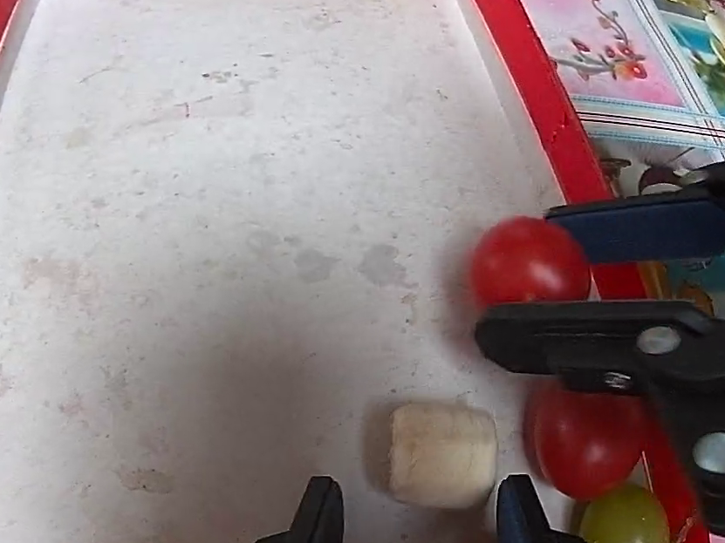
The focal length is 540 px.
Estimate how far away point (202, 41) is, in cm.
16.4
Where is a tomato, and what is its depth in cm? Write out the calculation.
Pixel: (524, 258)
Opposite edges: (470, 263), (584, 255)
Size in pixels = sqrt((584 - 470)**2 + (263 - 255)**2) = 114 px
Physical size ~ 2.8 cm
Distance = focal length * physical size / size in pixels = 540 * 2.8 / 114 = 13.3 cm
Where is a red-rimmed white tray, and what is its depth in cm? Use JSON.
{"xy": [219, 156], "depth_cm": 15.2}
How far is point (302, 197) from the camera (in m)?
0.154
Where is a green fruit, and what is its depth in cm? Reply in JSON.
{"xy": [621, 526], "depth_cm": 12.8}
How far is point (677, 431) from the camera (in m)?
0.080
